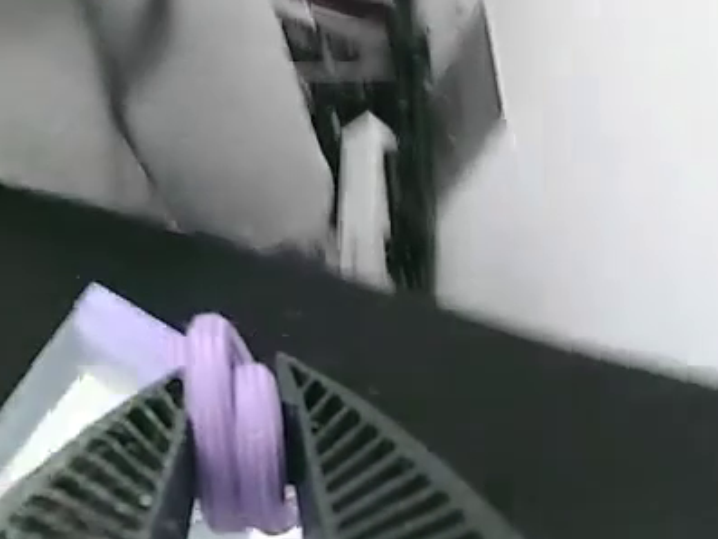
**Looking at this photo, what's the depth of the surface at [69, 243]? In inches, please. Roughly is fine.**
16 inches

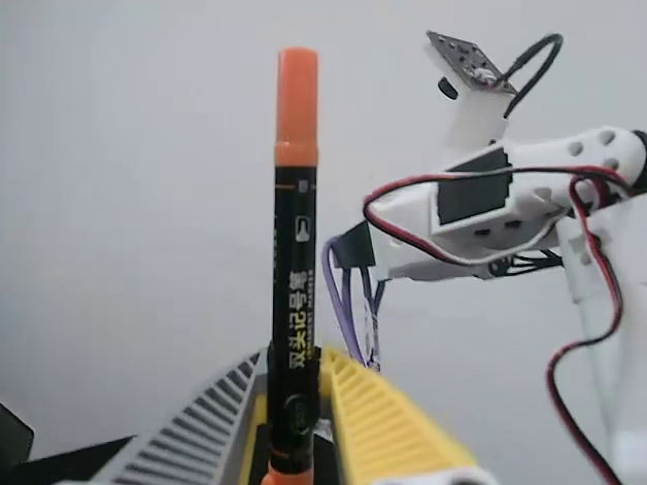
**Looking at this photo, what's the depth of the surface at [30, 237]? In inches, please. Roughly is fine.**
39 inches

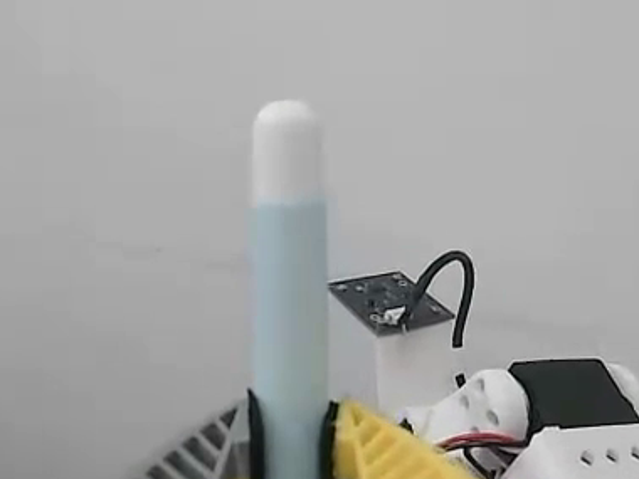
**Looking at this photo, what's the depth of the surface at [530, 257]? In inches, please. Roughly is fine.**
23 inches

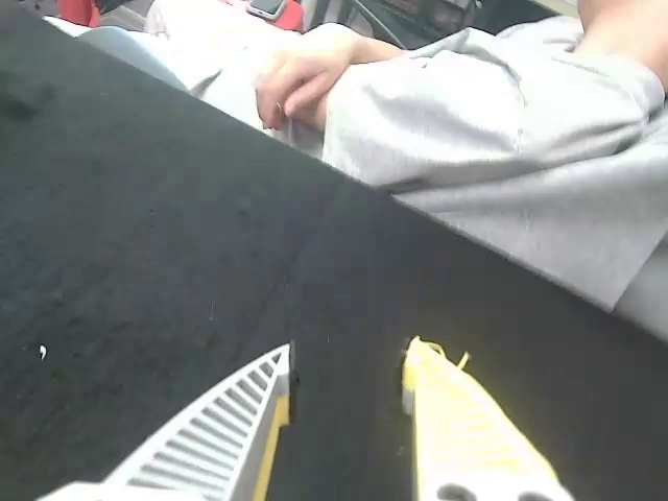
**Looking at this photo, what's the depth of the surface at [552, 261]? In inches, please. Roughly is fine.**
18 inches

